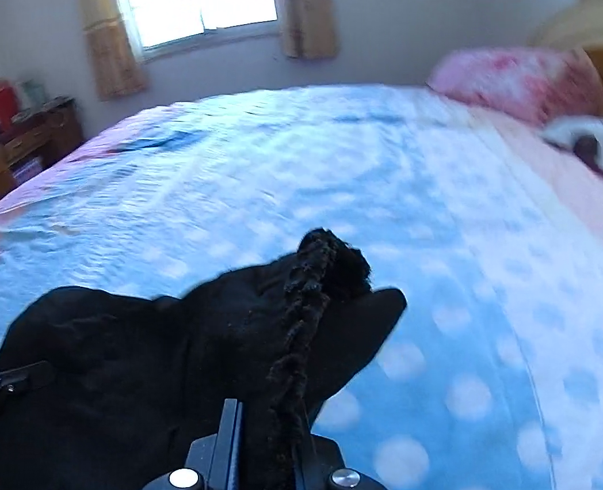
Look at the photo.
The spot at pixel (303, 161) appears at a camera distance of 22.7 inches.
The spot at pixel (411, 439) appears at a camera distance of 6.9 inches.
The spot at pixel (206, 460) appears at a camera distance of 2.9 inches.
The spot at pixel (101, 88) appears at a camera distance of 80.8 inches.
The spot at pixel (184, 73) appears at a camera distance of 83.9 inches.
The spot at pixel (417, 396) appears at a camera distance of 7.9 inches.
